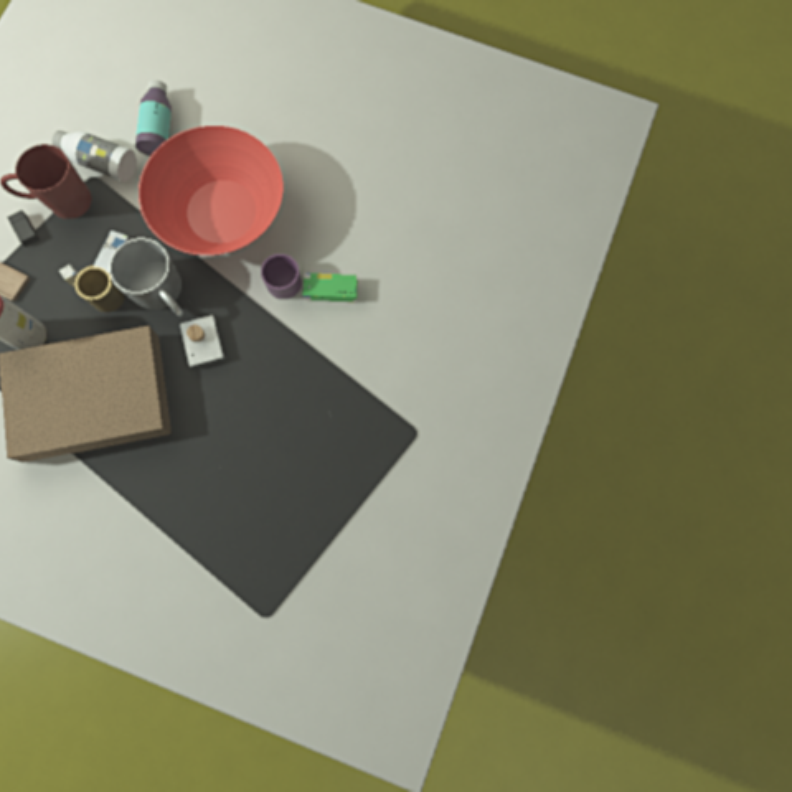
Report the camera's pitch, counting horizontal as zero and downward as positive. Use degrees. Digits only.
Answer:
77
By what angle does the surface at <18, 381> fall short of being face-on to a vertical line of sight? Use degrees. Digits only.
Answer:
0
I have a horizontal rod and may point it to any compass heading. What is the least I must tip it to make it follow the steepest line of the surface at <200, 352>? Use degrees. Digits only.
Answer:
1
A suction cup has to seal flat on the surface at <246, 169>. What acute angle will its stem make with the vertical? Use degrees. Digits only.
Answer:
50
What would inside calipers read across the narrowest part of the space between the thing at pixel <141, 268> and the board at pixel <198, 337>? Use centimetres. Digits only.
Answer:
1.3
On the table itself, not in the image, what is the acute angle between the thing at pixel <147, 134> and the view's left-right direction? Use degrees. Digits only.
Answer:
89
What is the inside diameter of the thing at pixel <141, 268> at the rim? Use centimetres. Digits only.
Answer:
8.4
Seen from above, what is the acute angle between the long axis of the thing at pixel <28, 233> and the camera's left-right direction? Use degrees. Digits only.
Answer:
59
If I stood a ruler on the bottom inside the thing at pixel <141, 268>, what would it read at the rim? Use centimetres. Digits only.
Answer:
7.2
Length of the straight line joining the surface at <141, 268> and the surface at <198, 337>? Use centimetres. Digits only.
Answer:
16.4
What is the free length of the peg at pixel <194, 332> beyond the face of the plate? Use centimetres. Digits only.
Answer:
1.4
